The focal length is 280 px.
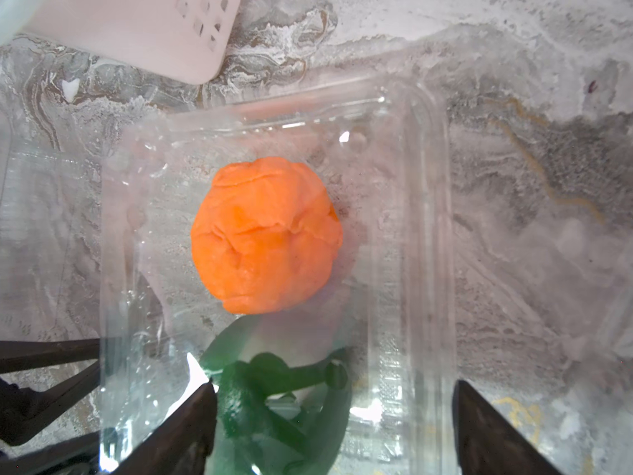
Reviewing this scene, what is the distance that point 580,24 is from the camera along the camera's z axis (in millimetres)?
119

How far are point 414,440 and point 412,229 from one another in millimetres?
99

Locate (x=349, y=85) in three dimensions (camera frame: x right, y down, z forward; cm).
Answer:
(1.9, -7.9, 15.6)

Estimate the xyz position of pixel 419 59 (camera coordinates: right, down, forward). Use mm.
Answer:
(53, -85, 143)

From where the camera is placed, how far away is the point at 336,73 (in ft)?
0.520

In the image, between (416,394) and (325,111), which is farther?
(325,111)

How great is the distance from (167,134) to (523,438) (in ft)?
0.763

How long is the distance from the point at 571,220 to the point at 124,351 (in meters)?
0.279

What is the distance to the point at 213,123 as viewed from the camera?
0.187m

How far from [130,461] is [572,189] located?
0.177 m

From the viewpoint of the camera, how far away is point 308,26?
0.165 m

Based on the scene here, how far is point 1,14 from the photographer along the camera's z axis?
8.1cm

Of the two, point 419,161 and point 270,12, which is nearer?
point 419,161

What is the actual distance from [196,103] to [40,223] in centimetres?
17.5

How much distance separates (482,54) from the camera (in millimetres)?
132

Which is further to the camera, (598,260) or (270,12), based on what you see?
(270,12)

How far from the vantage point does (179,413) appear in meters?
0.082

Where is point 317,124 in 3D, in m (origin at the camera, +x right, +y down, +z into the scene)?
(0.001, -0.060, 0.161)

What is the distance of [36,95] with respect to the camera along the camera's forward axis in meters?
0.253

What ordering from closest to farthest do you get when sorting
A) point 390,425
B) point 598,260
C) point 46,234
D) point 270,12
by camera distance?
point 598,260
point 390,425
point 270,12
point 46,234

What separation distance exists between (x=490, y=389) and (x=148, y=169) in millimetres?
243

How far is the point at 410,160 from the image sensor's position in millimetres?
143

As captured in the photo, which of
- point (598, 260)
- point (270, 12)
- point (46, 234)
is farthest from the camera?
point (46, 234)
